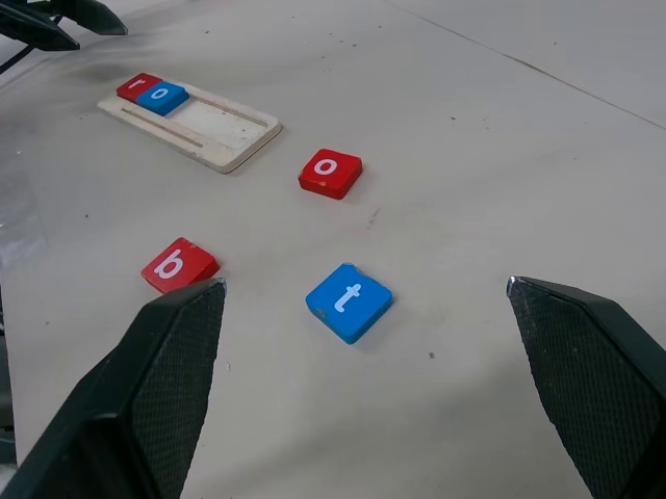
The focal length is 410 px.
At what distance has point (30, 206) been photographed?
0.289 metres

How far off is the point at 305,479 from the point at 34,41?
0.402m

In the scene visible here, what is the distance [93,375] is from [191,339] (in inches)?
0.76

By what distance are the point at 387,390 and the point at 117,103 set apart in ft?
1.087

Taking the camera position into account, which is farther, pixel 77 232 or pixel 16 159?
pixel 16 159

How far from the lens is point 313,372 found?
0.181 m

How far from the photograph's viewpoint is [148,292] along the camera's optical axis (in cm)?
22.5

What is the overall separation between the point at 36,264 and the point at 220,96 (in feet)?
0.624

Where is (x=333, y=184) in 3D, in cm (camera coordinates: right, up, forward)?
(0.2, 3.9, 24.4)

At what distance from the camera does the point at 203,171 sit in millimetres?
282

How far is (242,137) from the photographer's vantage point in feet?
0.986

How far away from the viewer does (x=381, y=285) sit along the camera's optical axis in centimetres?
19.5

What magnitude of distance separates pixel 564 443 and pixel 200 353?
7.4 cm

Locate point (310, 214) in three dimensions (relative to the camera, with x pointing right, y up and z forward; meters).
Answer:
(-0.012, 0.021, 0.243)

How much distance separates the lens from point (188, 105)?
1.112 feet

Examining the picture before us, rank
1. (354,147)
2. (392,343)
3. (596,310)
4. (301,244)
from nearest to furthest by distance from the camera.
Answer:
(596,310), (392,343), (301,244), (354,147)

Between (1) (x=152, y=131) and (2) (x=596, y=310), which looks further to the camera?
(1) (x=152, y=131)

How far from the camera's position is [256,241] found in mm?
235

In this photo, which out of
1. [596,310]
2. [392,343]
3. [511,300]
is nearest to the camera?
[596,310]

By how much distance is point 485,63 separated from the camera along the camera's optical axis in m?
0.319

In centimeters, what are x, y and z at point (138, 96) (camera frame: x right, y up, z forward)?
(-16.1, 12.9, 34.2)

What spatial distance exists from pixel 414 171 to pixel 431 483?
0.174 m

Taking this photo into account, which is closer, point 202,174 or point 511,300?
point 511,300
